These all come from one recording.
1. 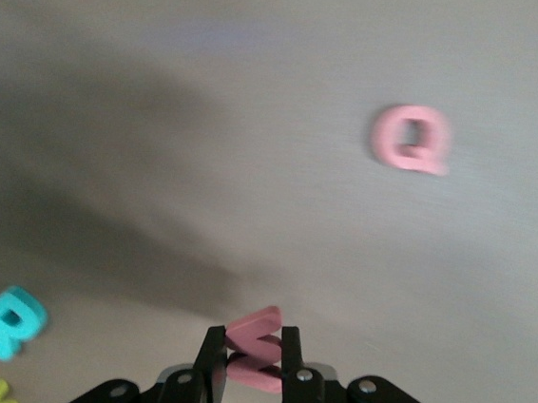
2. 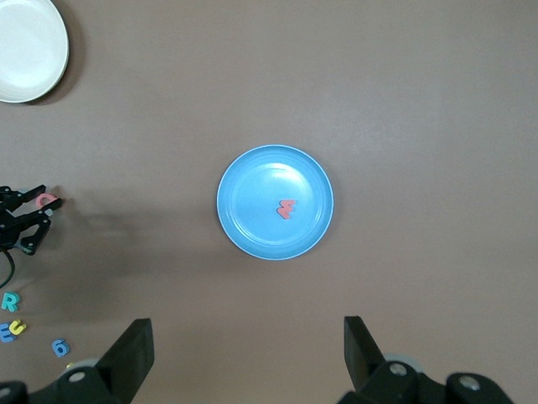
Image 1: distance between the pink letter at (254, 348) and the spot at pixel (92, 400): 63 millimetres
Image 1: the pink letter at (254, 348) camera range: 149 millimetres
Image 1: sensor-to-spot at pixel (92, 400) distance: 104 millimetres
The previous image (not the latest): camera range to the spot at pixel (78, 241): 188 millimetres
